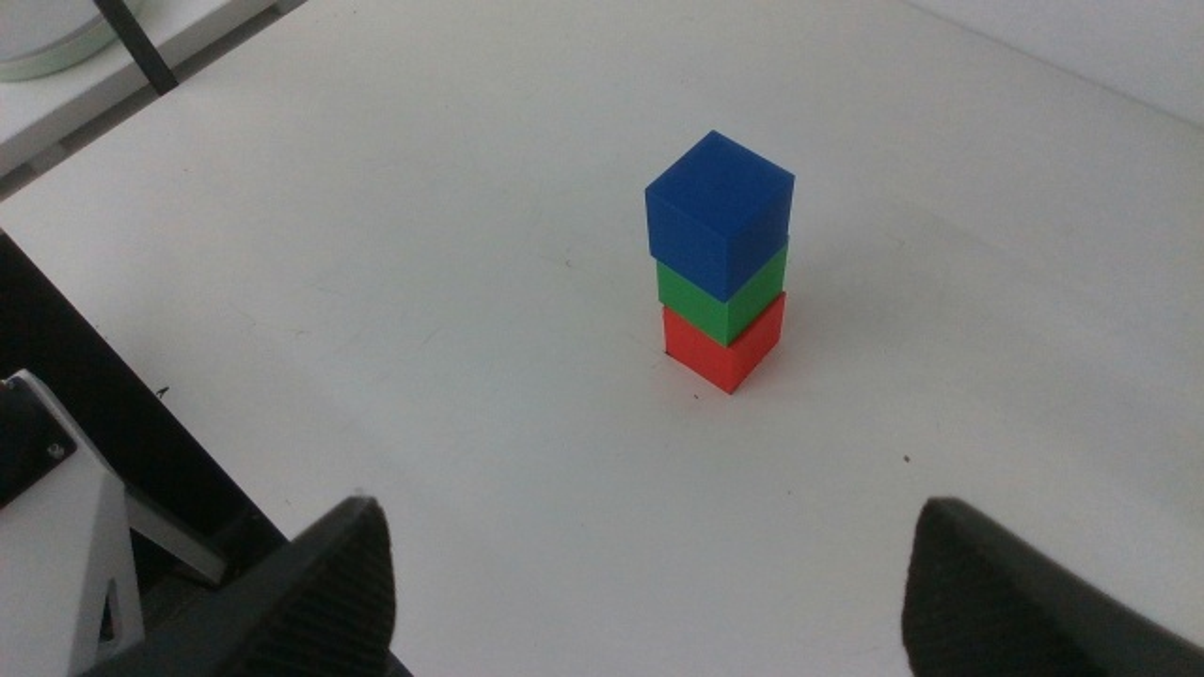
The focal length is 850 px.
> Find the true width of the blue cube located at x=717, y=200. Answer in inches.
approx. 3 in
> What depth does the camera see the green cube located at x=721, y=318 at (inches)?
approx. 17 in
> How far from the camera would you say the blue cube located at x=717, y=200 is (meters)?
approx. 0.40 m
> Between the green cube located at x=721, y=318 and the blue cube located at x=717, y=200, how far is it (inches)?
approx. 3 in
